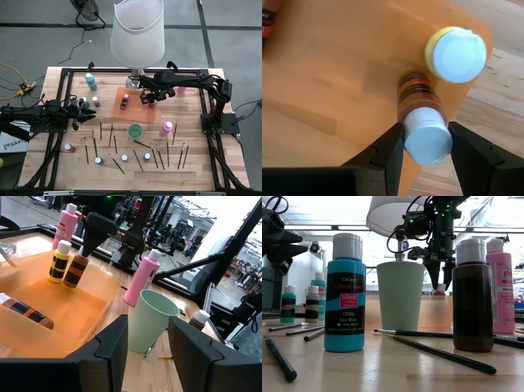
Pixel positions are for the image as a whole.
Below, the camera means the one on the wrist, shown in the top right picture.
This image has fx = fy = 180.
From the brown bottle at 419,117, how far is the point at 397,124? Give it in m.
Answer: 0.015 metres
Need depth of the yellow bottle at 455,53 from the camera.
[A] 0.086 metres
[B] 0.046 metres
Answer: A
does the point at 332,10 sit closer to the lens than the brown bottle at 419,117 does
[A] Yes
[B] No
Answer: B
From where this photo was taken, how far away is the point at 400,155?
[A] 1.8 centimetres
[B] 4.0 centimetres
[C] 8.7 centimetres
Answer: C
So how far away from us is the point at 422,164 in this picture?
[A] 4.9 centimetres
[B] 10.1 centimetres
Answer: B
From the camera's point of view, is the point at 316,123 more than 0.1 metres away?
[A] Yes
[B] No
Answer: A
